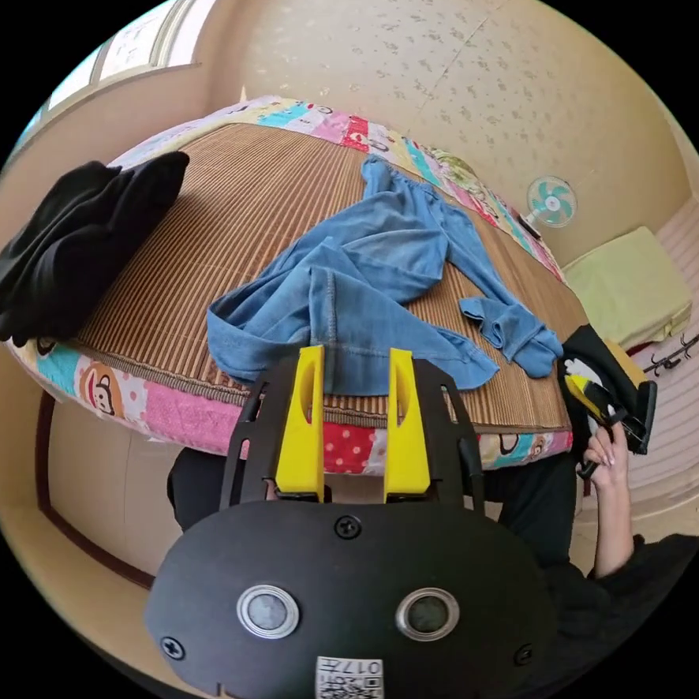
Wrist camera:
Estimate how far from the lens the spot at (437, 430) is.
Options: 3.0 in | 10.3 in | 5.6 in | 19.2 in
3.0 in
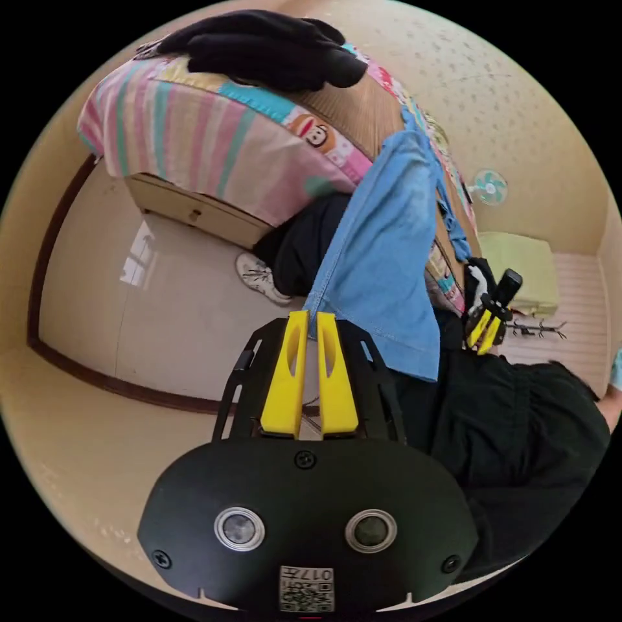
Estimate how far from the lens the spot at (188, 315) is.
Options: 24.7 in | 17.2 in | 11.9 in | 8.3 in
24.7 in
